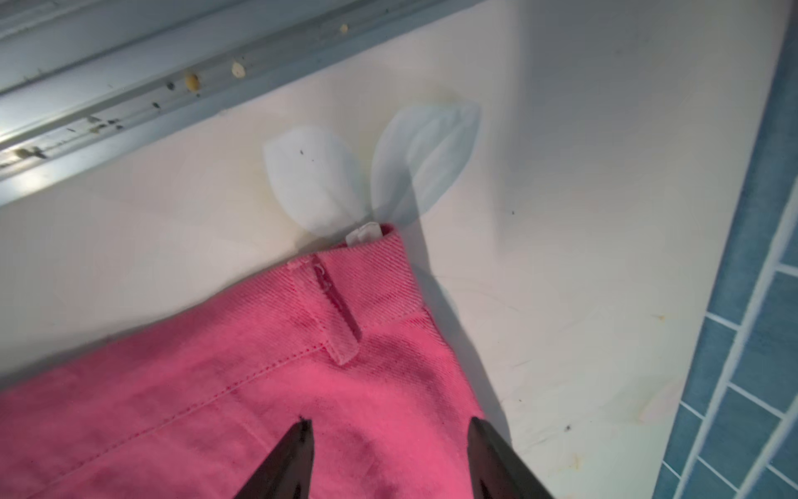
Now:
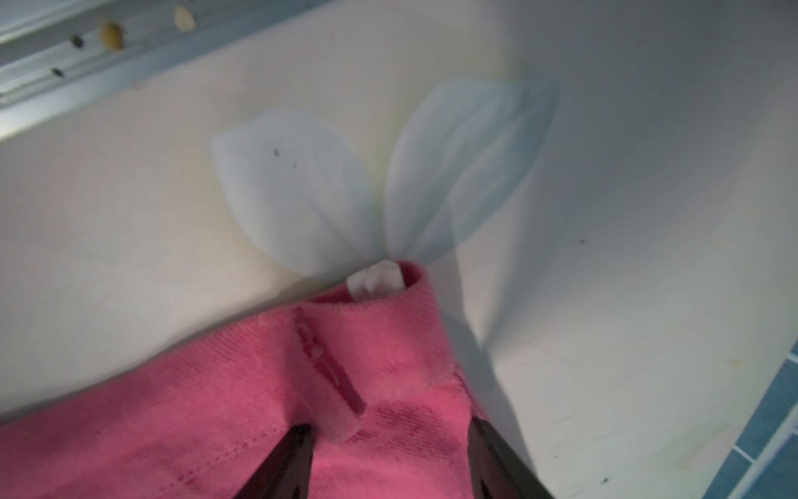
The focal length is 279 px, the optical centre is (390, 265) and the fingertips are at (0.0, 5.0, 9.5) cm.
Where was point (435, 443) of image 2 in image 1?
[414, 370]
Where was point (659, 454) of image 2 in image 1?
[613, 404]
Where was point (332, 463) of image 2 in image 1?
[337, 386]
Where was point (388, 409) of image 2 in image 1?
[377, 341]
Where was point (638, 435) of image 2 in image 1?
[589, 383]
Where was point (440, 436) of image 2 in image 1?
[418, 365]
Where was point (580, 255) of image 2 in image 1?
[512, 222]
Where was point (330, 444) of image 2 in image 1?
[335, 366]
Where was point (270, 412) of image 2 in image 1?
[293, 338]
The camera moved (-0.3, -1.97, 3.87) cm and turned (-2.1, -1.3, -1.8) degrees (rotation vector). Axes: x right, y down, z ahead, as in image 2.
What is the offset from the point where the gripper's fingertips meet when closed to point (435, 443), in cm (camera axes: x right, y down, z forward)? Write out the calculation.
Same point in image 1: (414, 370)
Lens distortion: small
With the camera's turn undone = (414, 370) rotated by (2.1, 1.3, 1.8) degrees = (417, 359)
Parallax in y = 359 - 443 = -84 px
Pixels from centre = 359 - 265 = 94 px
Depth = (focal length × move down - pixels from centre × move ahead) / parallax = (279 × (-1.97) - 94 × 3.87) / (-84) = (-549.63 - 363.78) / (-84) = -913.41 / (-84) = 10.9 cm
Right of the camera ≈ 1.8 cm
Down from the camera ≈ 6.5 cm
From the fingertips = (right, down, depth) - fingertips = (1.8, 6.5, 10.9) - (0.0, 5.0, 9.5) = (1.8, 1.5, 1.4) cm
Would closing now pinch that exact spot? no
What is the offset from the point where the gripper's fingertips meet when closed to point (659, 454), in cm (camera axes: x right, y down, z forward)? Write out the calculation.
Same point in image 1: (613, 404)
Lens distortion: small
With the camera's turn undone = (613, 404) rotated by (2.1, 1.3, 1.8) degrees = (615, 401)
Parallax in y = 401 - 454 = -53 px
Pixels from centre = 401 - 265 = 136 px
Depth = (focal length × move down - pixels from centre × move ahead) / parallax = (279 × (-1.97) - 136 × 3.87) / (-53) = (-549.63 - 526.32) / (-53) = -1075.95 / (-53) = 20.3 cm
Right of the camera ≈ 19.7 cm
Down from the camera ≈ 12.8 cm
From the fingertips = (right, down, depth) - fingertips = (19.7, 12.8, 20.3) - (0.0, 5.0, 9.5) = (19.7, 7.8, 10.8) cm
Would closing now pinch that exact spot? no
